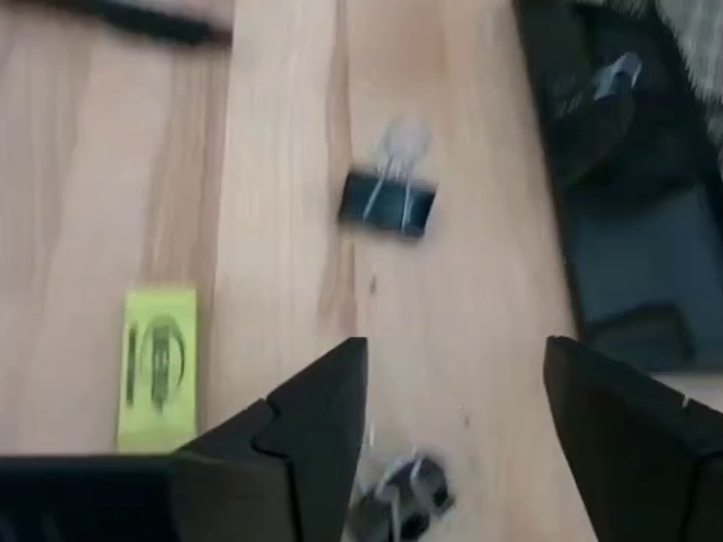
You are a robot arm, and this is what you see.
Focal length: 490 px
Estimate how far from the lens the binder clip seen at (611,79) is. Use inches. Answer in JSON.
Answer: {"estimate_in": 7.3}
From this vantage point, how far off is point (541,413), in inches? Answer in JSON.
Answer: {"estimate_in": 7.0}
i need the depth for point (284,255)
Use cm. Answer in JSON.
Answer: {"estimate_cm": 17.5}
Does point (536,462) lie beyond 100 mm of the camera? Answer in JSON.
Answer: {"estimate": true}
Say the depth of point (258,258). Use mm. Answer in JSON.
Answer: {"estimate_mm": 172}
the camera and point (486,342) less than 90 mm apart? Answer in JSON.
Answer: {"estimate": false}
